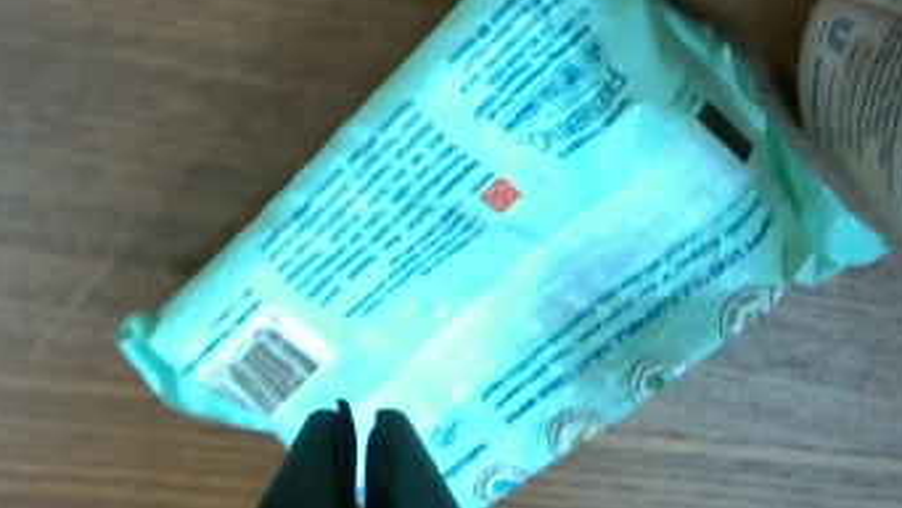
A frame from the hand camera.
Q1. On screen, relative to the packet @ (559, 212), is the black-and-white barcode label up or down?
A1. Down.

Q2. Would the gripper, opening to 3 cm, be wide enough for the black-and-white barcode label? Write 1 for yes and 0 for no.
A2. 1

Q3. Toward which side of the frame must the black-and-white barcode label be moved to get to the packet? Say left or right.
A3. Right.

